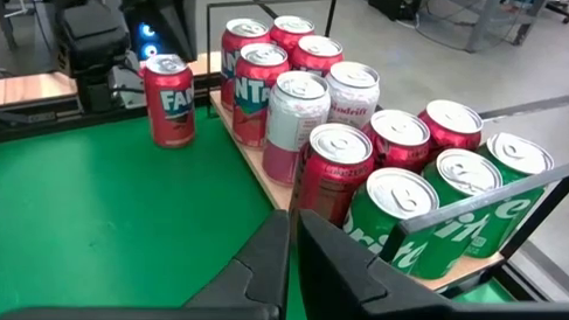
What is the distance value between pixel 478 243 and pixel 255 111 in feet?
0.900

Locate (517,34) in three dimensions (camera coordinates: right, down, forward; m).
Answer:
(1.897, -1.027, 3.212)

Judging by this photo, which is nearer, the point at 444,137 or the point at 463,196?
the point at 463,196

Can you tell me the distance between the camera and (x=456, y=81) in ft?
8.662

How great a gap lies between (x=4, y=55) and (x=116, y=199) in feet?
7.693

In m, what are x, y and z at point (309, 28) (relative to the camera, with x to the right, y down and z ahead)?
(0.032, -0.175, 0.512)

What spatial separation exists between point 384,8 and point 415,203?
3503mm

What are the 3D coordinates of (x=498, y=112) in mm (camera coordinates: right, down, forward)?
(1304, -289, 2396)

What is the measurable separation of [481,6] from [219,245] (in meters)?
3.382

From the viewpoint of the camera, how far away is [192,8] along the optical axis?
1.174 ft

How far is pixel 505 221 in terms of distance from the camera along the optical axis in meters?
0.359

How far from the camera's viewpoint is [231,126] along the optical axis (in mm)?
502

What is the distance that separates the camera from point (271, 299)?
2.36 inches

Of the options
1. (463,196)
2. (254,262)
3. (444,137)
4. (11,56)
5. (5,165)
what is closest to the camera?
(254,262)

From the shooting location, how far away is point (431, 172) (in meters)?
0.325

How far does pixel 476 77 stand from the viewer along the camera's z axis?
2.716 meters

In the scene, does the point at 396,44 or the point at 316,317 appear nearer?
the point at 316,317

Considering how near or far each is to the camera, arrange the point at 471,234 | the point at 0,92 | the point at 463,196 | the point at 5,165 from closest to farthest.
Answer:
1. the point at 463,196
2. the point at 471,234
3. the point at 5,165
4. the point at 0,92

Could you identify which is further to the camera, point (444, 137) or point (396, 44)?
point (396, 44)

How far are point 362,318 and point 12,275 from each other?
433 millimetres

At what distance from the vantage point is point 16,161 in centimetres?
48.4

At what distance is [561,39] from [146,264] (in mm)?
4142

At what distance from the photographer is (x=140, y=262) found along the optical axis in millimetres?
400
